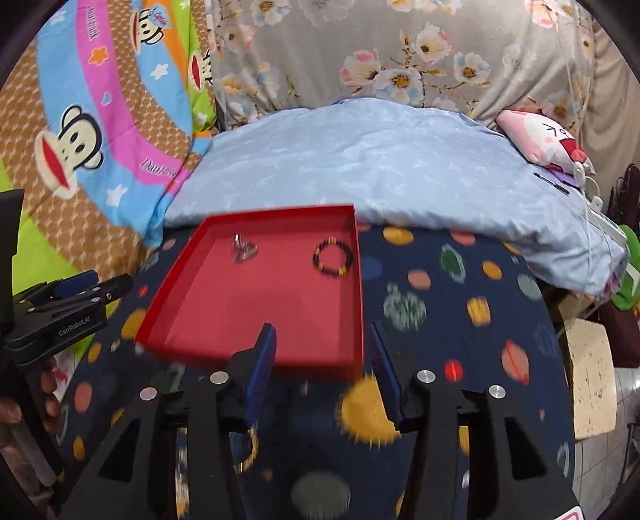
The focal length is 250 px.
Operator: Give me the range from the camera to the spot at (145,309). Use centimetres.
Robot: 30.3 cm
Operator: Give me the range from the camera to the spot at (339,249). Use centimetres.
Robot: 35.1 cm
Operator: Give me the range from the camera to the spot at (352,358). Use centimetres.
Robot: 23.3 cm
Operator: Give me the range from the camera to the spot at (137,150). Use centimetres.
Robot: 45.3 cm
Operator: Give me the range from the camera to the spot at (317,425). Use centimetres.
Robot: 18.9 cm
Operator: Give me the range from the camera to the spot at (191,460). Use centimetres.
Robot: 4.1 cm
